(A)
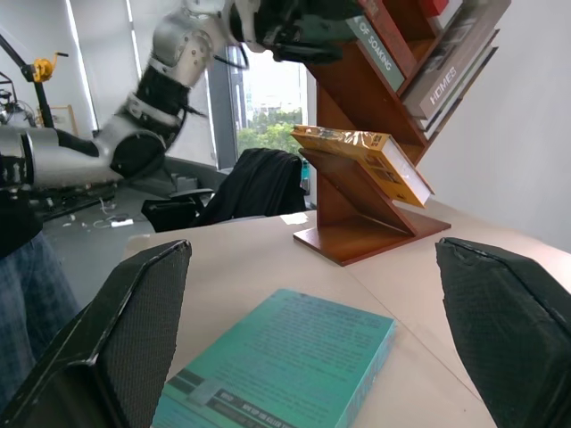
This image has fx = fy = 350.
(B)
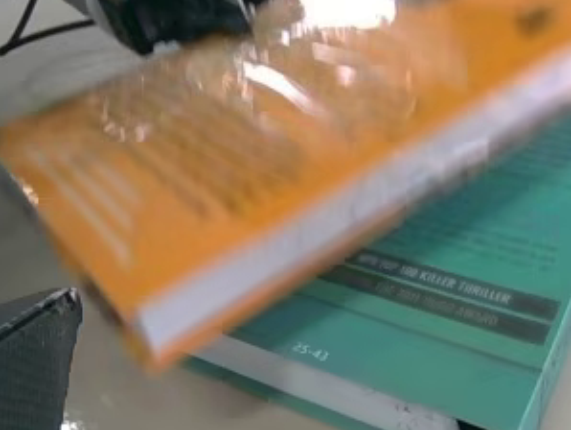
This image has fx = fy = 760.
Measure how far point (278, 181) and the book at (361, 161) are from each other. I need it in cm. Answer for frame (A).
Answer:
64.3cm
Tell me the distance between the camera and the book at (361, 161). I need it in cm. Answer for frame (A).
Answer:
54.8cm
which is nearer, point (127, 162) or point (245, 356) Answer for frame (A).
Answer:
point (245, 356)
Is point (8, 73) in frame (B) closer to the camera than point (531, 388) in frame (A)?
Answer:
no
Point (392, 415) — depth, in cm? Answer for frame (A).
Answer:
31.3cm
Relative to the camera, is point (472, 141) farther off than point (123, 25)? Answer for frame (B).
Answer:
no
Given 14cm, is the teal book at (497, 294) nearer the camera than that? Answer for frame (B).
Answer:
no
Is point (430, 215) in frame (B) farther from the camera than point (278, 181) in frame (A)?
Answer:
no
